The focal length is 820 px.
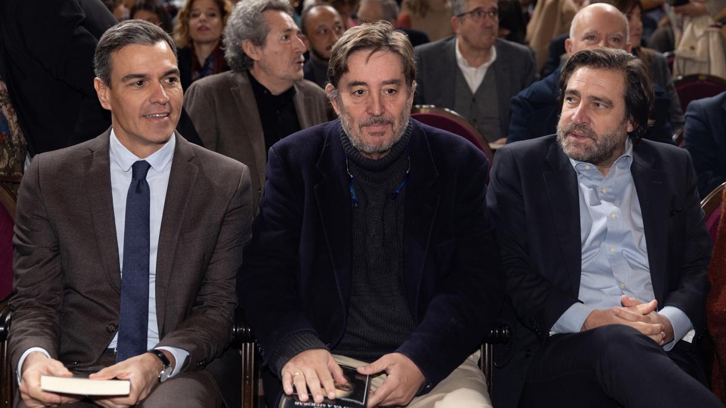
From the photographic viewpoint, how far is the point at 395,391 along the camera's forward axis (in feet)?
7.72

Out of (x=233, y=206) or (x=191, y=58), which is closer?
(x=233, y=206)

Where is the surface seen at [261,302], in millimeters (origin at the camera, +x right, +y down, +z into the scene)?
(-310, 302, 2525)

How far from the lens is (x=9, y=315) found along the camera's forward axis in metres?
2.49

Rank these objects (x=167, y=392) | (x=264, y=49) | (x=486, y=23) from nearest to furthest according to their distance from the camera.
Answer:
(x=167, y=392) < (x=264, y=49) < (x=486, y=23)

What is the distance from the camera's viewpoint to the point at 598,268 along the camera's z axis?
2.86 meters

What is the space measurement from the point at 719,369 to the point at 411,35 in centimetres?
444

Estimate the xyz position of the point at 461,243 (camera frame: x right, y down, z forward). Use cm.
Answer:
(32, 13, 268)

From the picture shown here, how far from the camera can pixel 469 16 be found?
17.8 ft

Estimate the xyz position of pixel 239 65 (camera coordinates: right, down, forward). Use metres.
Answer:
(-0.63, -0.71, 4.23)

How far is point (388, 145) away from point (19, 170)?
149 centimetres

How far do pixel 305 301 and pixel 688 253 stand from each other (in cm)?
136

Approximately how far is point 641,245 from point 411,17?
16.4ft

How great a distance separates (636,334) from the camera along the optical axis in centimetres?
241

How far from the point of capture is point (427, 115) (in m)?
3.79

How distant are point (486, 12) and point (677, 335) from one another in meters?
3.21

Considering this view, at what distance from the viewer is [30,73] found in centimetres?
315

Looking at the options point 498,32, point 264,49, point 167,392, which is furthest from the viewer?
point 498,32

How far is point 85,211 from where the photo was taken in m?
2.54

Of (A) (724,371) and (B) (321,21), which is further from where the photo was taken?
(B) (321,21)

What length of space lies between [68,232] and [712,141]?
295 cm

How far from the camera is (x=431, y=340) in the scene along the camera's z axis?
96.7 inches

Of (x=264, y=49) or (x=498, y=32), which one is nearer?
(x=264, y=49)
